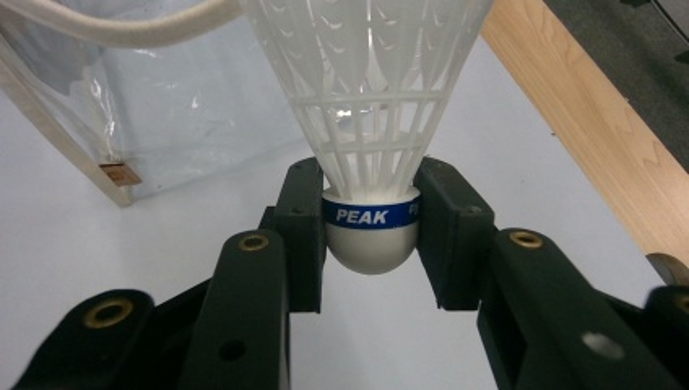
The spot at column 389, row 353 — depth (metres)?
0.261 m
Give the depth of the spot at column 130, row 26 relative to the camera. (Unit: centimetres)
10.3 cm
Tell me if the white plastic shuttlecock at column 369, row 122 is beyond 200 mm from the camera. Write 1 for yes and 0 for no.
0
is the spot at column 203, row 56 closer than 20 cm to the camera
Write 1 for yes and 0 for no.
0
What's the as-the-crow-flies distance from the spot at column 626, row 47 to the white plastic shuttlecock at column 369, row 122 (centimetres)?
142.6 cm
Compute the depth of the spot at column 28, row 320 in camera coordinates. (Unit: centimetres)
27.0 cm
